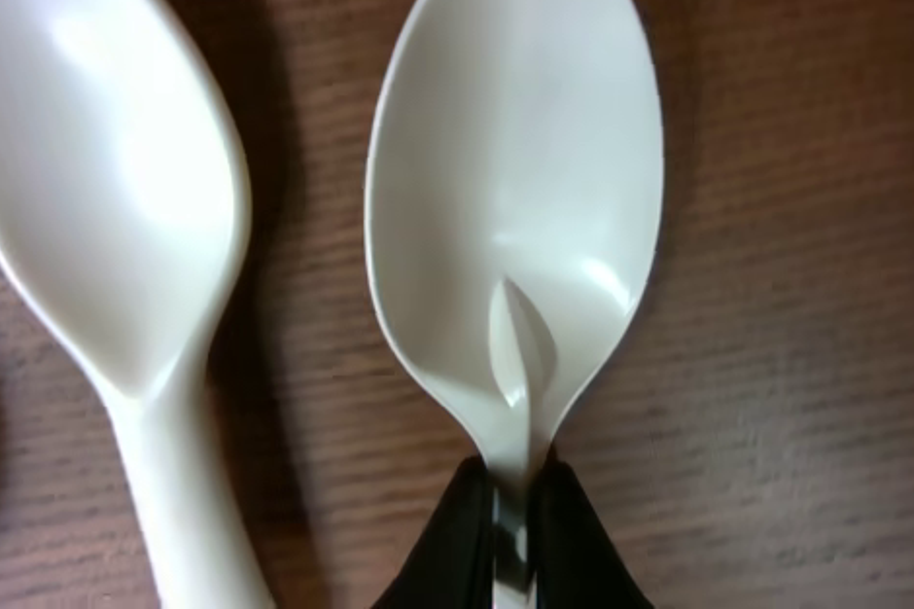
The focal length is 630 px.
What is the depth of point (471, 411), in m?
0.088
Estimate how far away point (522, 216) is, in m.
0.086
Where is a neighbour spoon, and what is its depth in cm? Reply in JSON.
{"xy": [82, 141], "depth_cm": 7.9}
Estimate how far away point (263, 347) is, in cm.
9.1
